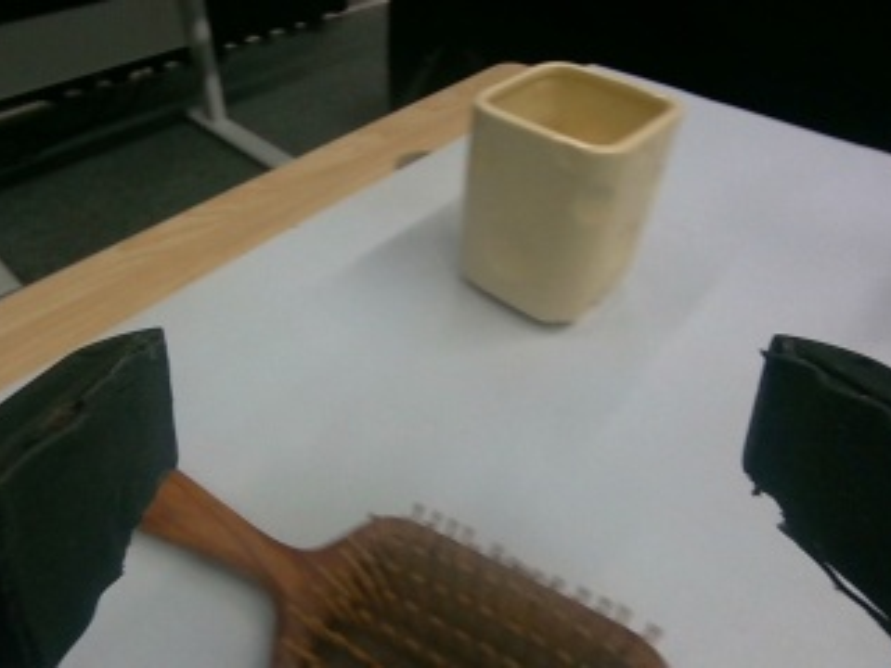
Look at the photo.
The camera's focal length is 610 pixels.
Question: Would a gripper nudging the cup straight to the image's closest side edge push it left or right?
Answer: right

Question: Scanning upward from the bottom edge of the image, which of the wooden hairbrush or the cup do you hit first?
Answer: the wooden hairbrush

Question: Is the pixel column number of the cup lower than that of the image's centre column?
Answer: no

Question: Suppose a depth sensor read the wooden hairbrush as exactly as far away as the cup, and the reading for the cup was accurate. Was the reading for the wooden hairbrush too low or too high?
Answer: too high

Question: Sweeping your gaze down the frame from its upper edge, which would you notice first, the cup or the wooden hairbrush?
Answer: the cup

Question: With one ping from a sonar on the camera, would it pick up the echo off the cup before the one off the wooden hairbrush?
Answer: no

